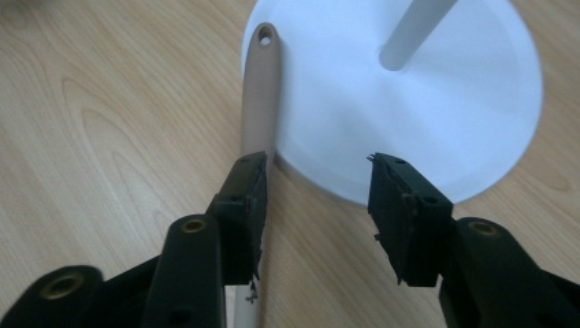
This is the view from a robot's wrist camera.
Operator: please estimate depth for the spoon handle @ (261, 96)
In cm, please. Tell me briefly.
Robot: Looks like 17.6 cm.
Operator: Distance of the spoon handle @ (261, 96) relative to point (268, 32) in cm? Tell me briefly.
Robot: About 4.6 cm, straight-line.
Operator: Length of the straight line joining point (360, 217) and point (249, 52) in cm? Tell me briefly.
Robot: Around 12.5 cm.
Operator: Which of point (445, 238) and point (249, 52) is the camera farther from? Answer in a sentence.
Robot: The more distant is point (249, 52).
Operator: need distance point (25, 112) to point (196, 58)
In cm, please. Tell me briefly.
Robot: Somewhere around 11.8 cm.
Operator: is point (268, 32) closer than 30 cm to the camera
Robot: yes
